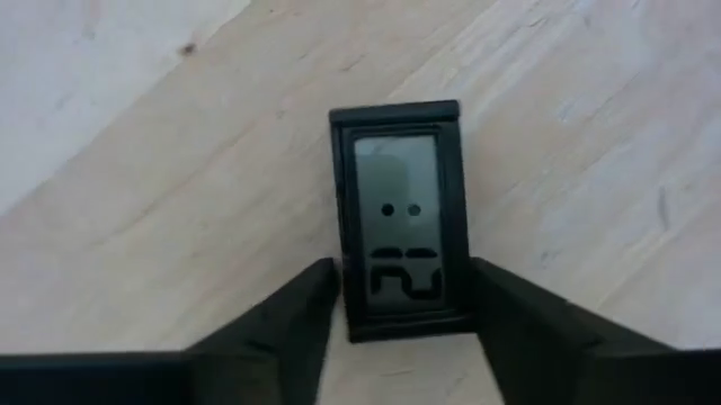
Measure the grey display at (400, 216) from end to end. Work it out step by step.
Real span ≈ 4.4 cm
Edge pixels: (394, 136), (408, 310)
Span in the image = √((408 − 394)² + (310 − 136)²) = 175 px
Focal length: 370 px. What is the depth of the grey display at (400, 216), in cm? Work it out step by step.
Depth = focal length × real span ÷ span in the image = 370 × 4.4 ÷ 175 = 9.3 cm
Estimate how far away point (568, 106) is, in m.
0.114
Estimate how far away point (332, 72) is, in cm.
11.2
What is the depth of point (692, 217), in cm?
11.7
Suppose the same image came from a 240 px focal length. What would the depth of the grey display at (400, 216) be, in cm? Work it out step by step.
Depth = focal length × real span ÷ span in the image = 240 × 4.4 ÷ 175 = 6.0 cm
